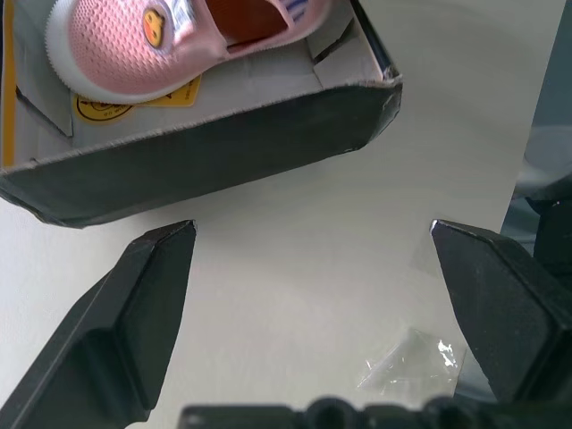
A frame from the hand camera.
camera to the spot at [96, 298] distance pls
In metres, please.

That's 0.065 m.

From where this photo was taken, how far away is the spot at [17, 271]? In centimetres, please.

Roughly 20.3 cm from the viewpoint.

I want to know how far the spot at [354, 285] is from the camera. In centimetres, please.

Looks like 22.4 cm.

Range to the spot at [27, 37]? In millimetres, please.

175 mm.

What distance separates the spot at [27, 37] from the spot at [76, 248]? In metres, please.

I'd say 0.114 m.

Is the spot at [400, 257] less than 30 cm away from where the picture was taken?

Yes

